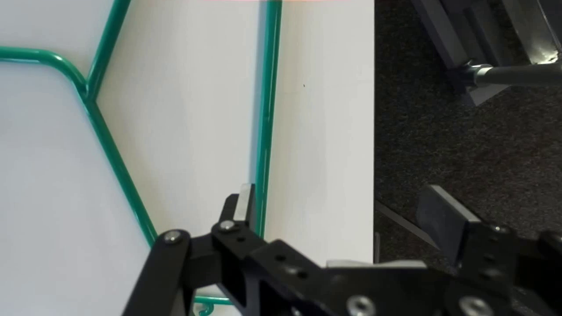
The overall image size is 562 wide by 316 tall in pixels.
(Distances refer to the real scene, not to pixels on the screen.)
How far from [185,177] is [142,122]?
0.154 feet

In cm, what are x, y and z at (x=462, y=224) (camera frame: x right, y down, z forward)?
(7.1, 2.6, 11.5)

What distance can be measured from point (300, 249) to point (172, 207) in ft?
0.328

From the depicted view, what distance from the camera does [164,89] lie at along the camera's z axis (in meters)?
0.199

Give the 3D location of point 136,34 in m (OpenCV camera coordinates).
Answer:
(-0.089, -0.078, 0.191)

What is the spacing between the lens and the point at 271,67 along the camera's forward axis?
0.191 meters

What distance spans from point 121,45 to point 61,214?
132 millimetres

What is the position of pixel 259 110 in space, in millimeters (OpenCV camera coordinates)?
(-11, -32, 201)

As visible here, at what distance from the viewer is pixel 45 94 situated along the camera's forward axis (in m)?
0.201

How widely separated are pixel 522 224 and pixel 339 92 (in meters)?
1.195

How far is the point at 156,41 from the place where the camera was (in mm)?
192

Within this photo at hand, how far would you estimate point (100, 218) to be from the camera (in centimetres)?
22.3

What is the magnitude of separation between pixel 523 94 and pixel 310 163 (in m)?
1.049

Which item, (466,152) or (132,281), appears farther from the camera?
(466,152)

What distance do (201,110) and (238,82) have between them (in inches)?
1.23

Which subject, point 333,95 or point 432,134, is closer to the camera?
point 333,95

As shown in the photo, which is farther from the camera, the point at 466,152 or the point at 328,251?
the point at 466,152

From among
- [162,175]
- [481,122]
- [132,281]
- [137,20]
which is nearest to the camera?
[137,20]

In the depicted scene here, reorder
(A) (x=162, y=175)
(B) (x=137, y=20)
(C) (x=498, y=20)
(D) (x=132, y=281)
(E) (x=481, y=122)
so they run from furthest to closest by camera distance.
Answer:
1. (E) (x=481, y=122)
2. (C) (x=498, y=20)
3. (D) (x=132, y=281)
4. (A) (x=162, y=175)
5. (B) (x=137, y=20)

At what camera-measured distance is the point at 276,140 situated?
20.6cm

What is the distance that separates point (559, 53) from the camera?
778 mm

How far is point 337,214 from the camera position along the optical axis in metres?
0.219

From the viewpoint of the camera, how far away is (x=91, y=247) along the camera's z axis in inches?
9.02
